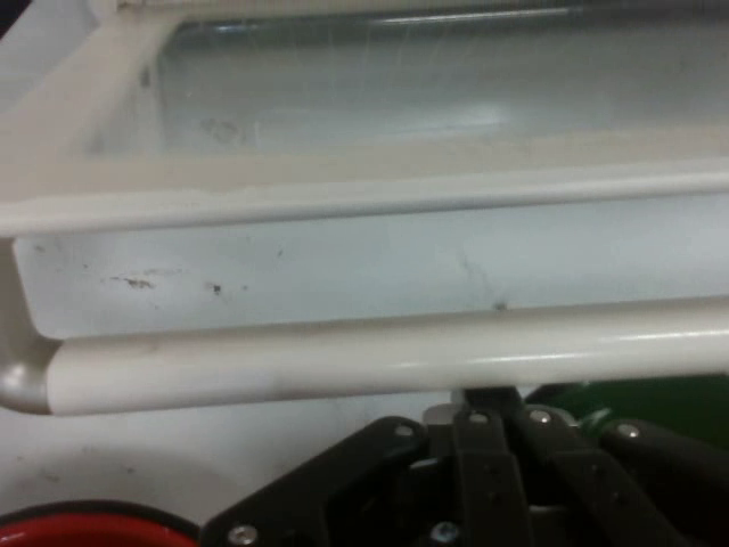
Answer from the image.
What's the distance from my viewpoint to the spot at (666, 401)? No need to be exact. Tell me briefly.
Depth: 23cm.

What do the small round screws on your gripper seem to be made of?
Shiny metal

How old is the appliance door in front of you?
I can't tell its age from a photo.

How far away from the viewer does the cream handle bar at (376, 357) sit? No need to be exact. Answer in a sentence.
That's 17cm.

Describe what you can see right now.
My black gripper is just below a long cream handle on a scuffed white appliance door with a window, with parts of a red object and a green object visible along the bottom.

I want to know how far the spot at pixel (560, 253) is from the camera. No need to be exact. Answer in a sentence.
The depth is 31cm.

